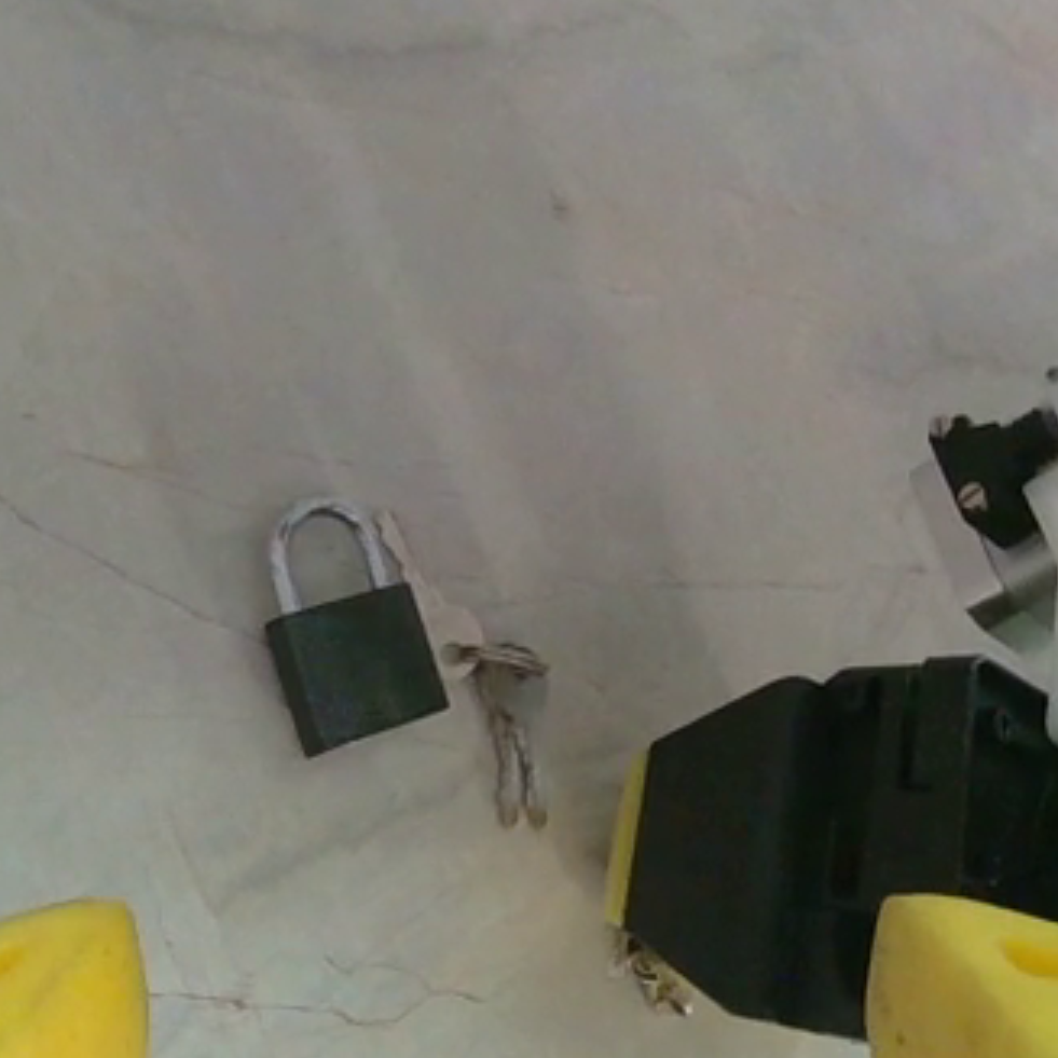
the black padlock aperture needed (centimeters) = 3.1
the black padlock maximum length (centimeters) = 5.1
